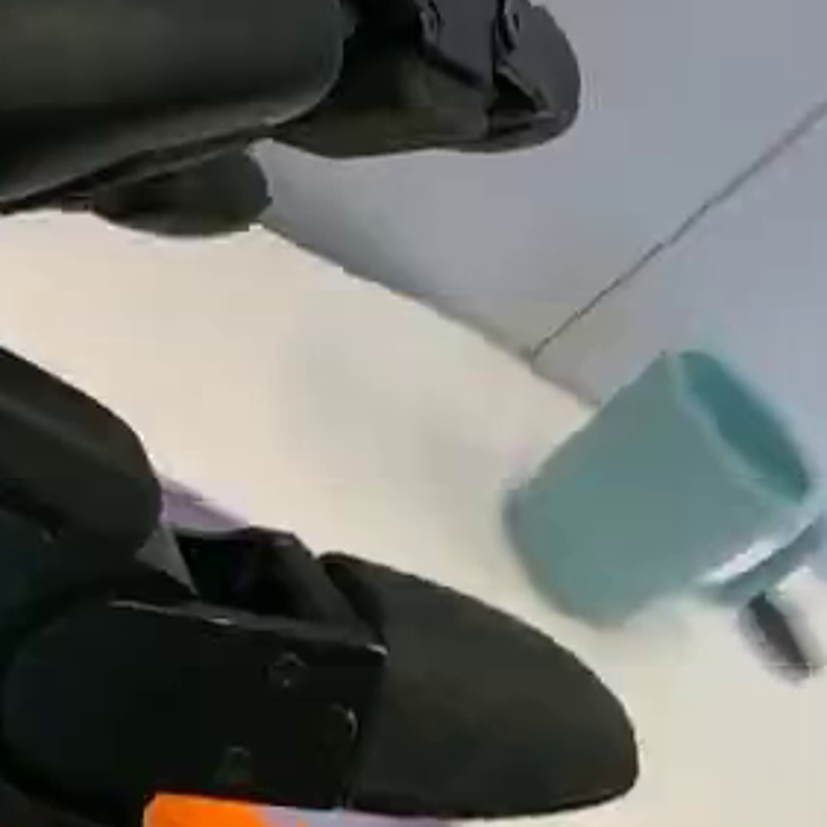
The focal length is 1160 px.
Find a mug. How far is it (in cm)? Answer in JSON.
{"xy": [684, 488], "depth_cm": 37.2}
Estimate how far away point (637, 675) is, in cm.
41.5
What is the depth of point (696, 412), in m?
0.365
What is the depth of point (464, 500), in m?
0.427
